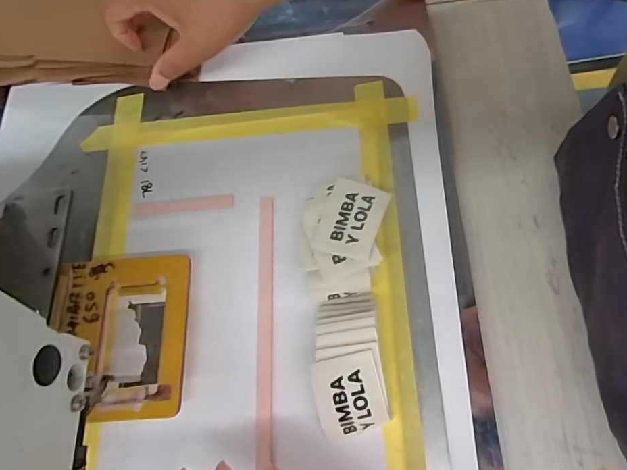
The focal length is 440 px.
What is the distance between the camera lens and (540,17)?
37.6 cm

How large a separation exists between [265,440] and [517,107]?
1.031 ft

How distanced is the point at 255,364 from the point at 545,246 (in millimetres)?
226

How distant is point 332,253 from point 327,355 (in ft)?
0.210

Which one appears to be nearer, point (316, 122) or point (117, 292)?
point (117, 292)

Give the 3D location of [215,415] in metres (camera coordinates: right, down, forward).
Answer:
(-0.063, 0.118, 0.300)

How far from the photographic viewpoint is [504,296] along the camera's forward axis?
0.310 m

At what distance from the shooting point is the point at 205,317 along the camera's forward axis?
32.1cm

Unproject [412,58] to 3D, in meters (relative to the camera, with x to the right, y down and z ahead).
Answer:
(0.085, -0.150, 0.357)

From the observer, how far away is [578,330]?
290 millimetres

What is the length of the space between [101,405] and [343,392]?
0.508ft

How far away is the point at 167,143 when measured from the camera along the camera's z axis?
37.7 centimetres

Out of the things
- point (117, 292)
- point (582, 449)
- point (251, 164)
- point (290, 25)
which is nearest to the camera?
point (582, 449)

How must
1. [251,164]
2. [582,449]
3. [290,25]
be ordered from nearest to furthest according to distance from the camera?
[582,449], [251,164], [290,25]

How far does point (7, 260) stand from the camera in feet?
1.077

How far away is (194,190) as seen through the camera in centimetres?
35.8

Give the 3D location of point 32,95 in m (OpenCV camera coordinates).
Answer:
(-0.256, -0.129, 0.421)

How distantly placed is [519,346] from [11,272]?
359mm

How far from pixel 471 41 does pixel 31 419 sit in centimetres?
40.4

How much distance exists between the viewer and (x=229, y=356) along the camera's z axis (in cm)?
31.0

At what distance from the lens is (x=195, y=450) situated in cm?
29.3

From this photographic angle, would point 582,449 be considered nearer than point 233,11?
Yes
